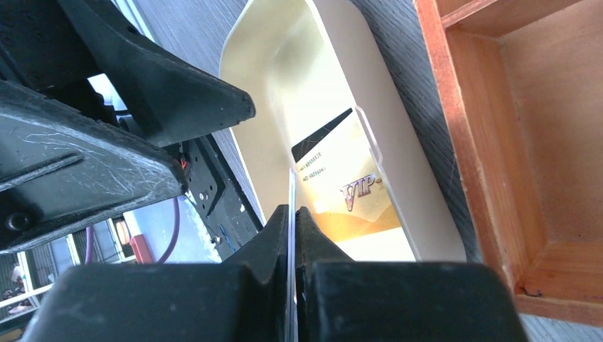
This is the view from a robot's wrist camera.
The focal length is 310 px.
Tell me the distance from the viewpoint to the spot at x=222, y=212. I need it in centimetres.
34.2 cm

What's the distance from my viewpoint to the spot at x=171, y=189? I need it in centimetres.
10.2 cm

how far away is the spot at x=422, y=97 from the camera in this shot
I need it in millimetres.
147 mm

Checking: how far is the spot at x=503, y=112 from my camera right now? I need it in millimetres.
108 mm

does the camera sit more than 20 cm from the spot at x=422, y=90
no

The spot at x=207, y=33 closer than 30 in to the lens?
yes

